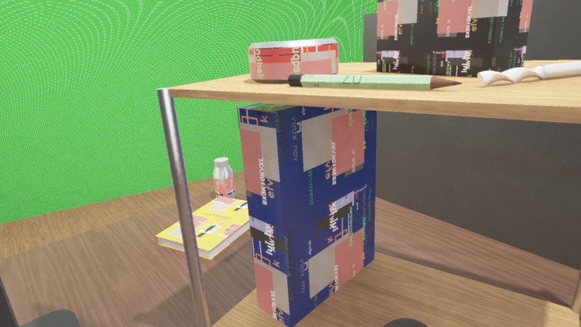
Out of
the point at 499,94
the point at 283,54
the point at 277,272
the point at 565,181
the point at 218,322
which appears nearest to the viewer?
the point at 499,94

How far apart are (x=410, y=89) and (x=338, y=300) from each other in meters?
0.32

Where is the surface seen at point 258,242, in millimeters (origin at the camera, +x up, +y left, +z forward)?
(-93, 38, 431)

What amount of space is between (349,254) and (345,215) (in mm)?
65

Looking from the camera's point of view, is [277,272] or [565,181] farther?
[565,181]

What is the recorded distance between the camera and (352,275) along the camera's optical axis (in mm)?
517

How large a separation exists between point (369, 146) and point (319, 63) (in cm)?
19.6

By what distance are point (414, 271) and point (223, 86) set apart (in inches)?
14.91

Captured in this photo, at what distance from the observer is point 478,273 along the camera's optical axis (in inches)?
20.60

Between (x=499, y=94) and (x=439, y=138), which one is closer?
(x=499, y=94)

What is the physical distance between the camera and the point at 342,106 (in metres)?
0.24

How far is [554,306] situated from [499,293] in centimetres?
5.8

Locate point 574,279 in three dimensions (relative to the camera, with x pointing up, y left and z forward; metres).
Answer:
(-0.157, -0.386, 0.500)

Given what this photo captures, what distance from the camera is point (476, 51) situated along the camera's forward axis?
28.3 cm

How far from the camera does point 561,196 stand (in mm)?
791

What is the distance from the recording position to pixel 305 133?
38.7 centimetres

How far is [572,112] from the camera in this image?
0.17 m

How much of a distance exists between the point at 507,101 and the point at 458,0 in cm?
13.2

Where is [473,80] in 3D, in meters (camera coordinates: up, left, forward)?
(0.063, -0.137, 0.276)

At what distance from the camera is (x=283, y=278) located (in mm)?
416

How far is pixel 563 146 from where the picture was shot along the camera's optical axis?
0.77 meters

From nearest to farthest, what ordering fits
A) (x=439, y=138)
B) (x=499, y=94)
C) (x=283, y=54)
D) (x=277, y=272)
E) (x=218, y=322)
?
1. (x=499, y=94)
2. (x=283, y=54)
3. (x=277, y=272)
4. (x=218, y=322)
5. (x=439, y=138)
